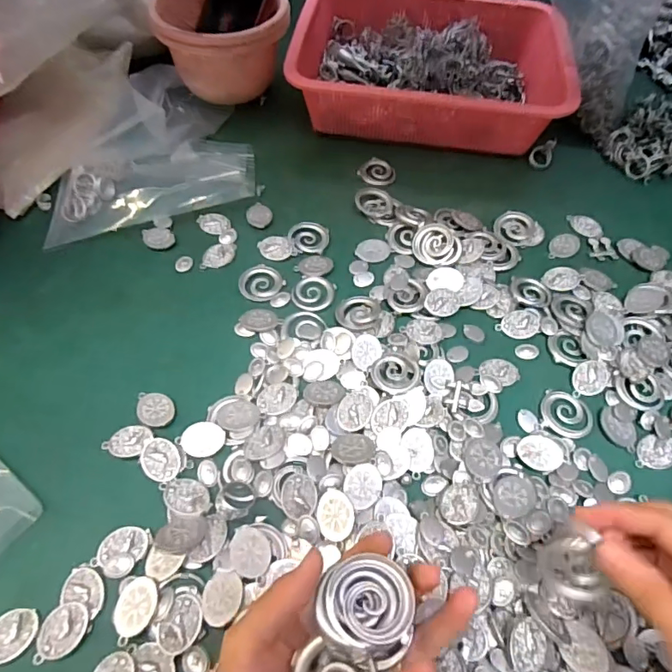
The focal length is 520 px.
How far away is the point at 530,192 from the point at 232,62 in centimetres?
35.4

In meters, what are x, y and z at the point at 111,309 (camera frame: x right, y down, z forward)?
(-0.200, -0.024, 0.457)

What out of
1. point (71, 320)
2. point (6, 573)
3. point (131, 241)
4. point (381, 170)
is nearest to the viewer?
point (6, 573)

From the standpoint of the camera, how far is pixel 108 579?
0.333 m

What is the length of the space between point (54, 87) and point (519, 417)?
57.5 cm

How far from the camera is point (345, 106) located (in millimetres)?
552

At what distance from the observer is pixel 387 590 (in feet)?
0.797

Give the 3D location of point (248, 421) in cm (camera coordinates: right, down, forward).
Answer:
(-6.6, 6.4, 39.0)

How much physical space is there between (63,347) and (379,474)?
279mm

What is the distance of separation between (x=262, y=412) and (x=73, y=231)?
0.269 m

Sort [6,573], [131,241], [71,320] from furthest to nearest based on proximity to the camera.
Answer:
[131,241] → [71,320] → [6,573]

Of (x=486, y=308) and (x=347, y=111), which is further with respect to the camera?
(x=347, y=111)

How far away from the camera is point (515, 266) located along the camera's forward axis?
0.491 metres

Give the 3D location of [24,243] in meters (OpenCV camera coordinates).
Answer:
(-0.297, -0.089, 0.488)

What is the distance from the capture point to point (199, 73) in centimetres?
55.4

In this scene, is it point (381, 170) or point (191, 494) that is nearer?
point (191, 494)

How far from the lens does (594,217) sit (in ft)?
1.783

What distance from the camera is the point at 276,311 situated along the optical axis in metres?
0.451

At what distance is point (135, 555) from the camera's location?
1.115ft

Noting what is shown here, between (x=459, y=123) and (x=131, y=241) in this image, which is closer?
(x=131, y=241)

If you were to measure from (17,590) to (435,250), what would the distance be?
0.409 meters

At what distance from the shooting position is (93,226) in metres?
0.499

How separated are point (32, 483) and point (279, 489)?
170 mm
